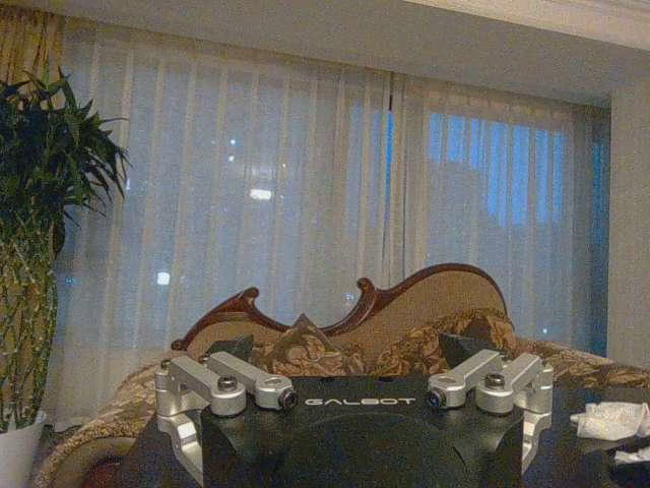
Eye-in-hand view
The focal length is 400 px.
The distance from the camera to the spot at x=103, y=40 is 242cm.
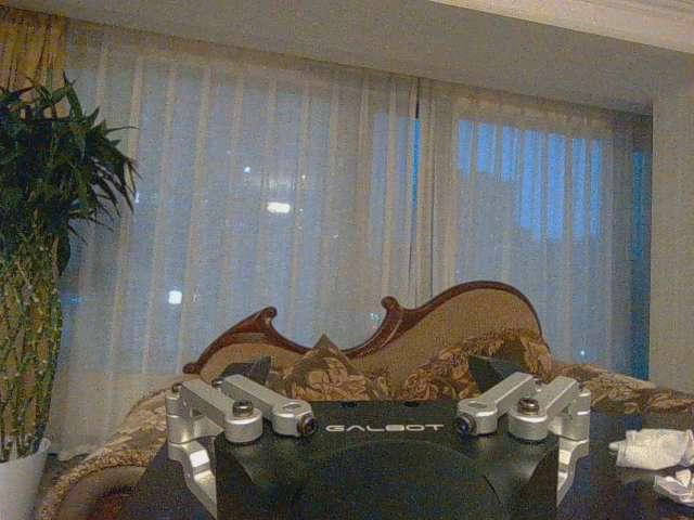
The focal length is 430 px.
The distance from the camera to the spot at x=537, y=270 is 292cm.
